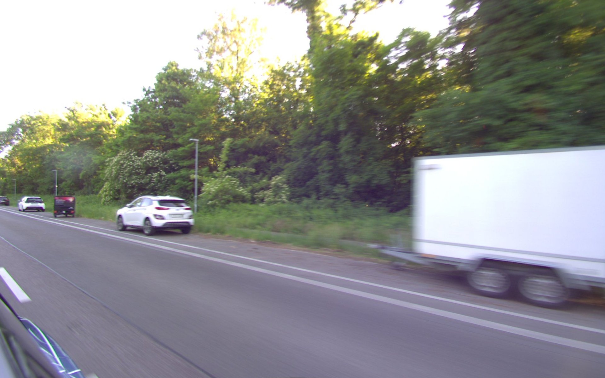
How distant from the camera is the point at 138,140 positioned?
92.5 ft

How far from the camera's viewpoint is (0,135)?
253ft

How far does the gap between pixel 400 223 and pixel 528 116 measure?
18.9 ft

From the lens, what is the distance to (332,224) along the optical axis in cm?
1417

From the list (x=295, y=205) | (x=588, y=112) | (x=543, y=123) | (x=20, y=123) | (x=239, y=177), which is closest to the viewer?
(x=543, y=123)

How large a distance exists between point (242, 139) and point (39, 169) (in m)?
56.6

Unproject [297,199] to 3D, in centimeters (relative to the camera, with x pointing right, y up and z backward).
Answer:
(-3, -72, -2041)

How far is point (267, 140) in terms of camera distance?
27.7 meters

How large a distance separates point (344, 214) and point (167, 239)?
8.10 metres

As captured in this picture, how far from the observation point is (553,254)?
4.58m

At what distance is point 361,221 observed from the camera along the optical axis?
13.9 metres

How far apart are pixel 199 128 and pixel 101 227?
12.3 metres

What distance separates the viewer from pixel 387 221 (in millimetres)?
13469

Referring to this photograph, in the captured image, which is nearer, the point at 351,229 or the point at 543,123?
the point at 543,123

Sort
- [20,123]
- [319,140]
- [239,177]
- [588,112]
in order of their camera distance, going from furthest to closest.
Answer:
[20,123], [239,177], [319,140], [588,112]

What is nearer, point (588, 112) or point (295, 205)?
point (588, 112)

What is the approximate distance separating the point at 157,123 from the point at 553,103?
3250cm

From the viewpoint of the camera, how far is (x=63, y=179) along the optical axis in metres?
54.2

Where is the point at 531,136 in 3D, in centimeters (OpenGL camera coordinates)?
(655, 139, -883)

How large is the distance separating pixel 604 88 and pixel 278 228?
41.2 feet

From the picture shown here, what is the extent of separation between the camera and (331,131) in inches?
785

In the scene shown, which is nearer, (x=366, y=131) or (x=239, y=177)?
(x=366, y=131)

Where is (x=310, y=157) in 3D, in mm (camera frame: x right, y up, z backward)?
(807, 1864, -19554)
